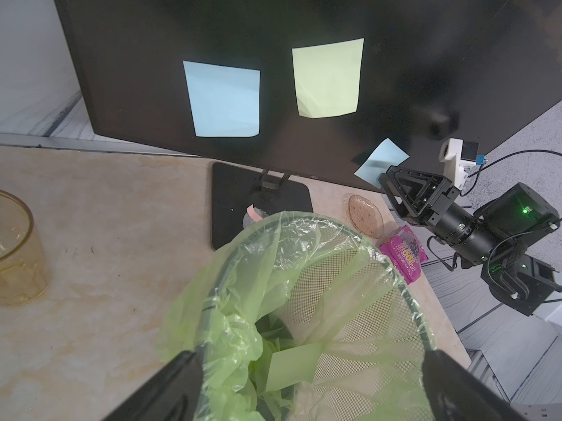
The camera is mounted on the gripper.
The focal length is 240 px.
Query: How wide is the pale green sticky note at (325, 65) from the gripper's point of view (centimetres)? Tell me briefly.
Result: 7.4cm
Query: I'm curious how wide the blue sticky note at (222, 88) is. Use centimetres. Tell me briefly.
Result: 7.6cm wide.
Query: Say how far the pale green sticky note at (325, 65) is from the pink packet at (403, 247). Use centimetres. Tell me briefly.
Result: Estimated: 55.8cm.
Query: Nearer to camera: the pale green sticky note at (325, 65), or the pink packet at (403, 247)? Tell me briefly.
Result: The pale green sticky note.
